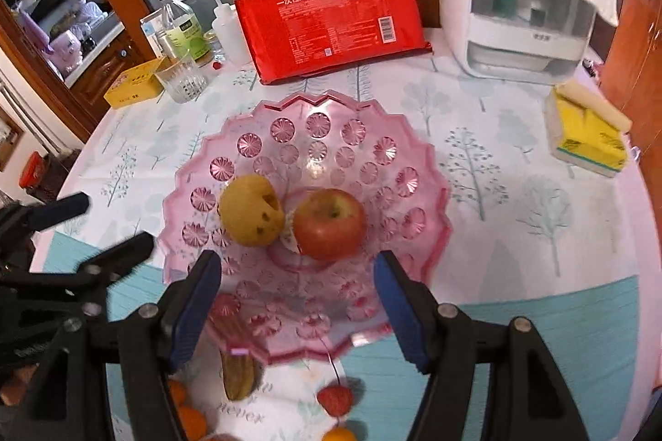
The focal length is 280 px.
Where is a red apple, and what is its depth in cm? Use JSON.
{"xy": [329, 223], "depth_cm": 23.8}
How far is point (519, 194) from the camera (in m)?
0.245
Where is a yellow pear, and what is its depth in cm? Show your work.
Location: (250, 212)
Edges: (236, 178), (263, 246)
Size in the image = sqrt((263 - 236)^2 + (246 - 178)^2) = 73 px
Real size: about 7.0 cm
Distance from the camera = focal length * real size / size in the image = 280 * 7.0 / 73 = 26.8 cm
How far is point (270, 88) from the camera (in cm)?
44.9
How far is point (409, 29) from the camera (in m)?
0.366
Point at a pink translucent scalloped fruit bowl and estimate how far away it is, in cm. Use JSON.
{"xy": [319, 131], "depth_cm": 31.7}
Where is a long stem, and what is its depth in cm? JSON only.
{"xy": [335, 371], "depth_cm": 21.0}
